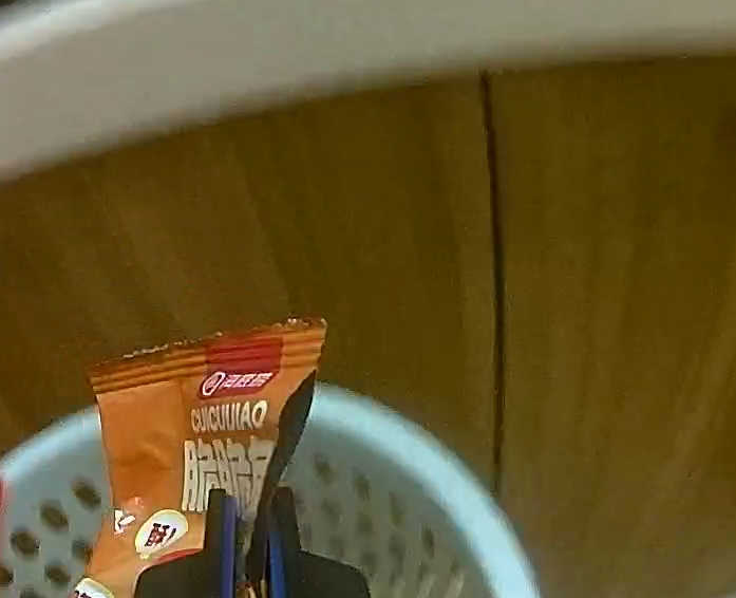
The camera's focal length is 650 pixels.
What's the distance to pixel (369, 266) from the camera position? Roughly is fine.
around 12 inches
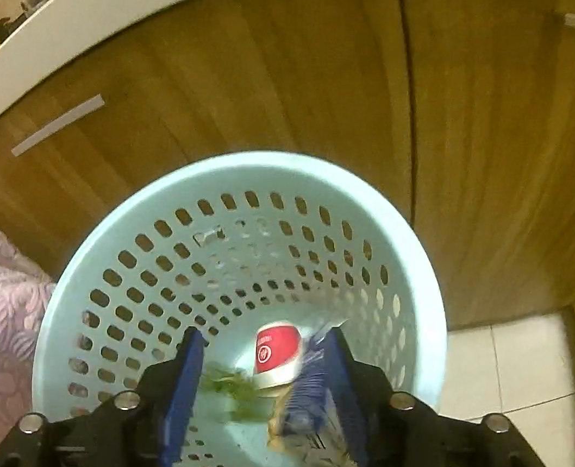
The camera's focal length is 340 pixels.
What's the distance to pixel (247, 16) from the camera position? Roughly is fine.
around 7 inches
